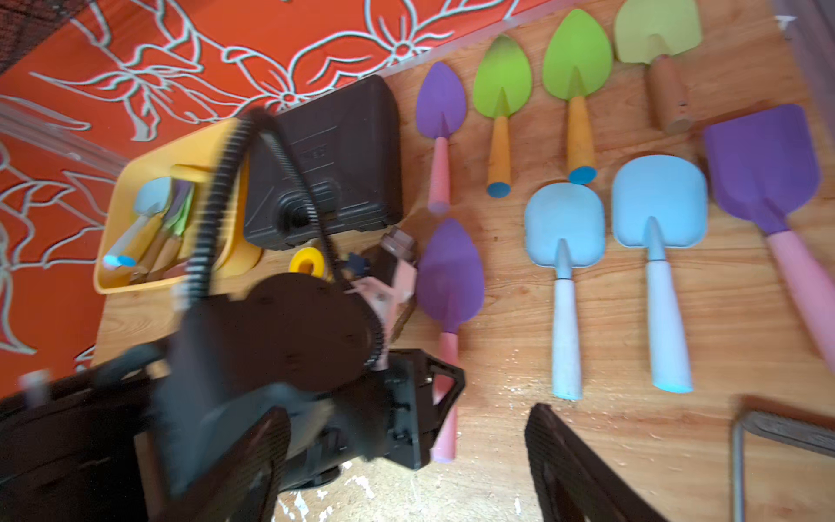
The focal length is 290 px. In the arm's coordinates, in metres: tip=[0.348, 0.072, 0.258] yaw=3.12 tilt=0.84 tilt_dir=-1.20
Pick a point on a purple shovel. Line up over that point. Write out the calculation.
Purple shovel: pixel (450, 274)
Spot straight below the gripper: (499, 373)
Offset right in the picture ≈ -0.046 m
Offset up in the picture ≈ 0.101 m
Picture right, in the arm's axes = (cos(yaw), sin(yaw)) = (cos(3.12), sin(3.12)) = (-1.000, 0.022)
Picture up, in the arm's axes = (-sin(yaw), cos(yaw)) = (-0.022, -1.000)
Move = offset right × picture right + offset up × picture up = -0.046 × (-1.000, 0.022) + 0.101 × (-0.022, -1.000) = (0.044, -0.102) m
Target = tip + move = (0.348, 0.072) + (0.044, -0.102) = (0.392, -0.030) m
Length of the move = √(0.044² + (-0.102)²) = 0.111 m
Lined up before the move (within 0.02 m)? 0.111 ≥ 0.02, so no
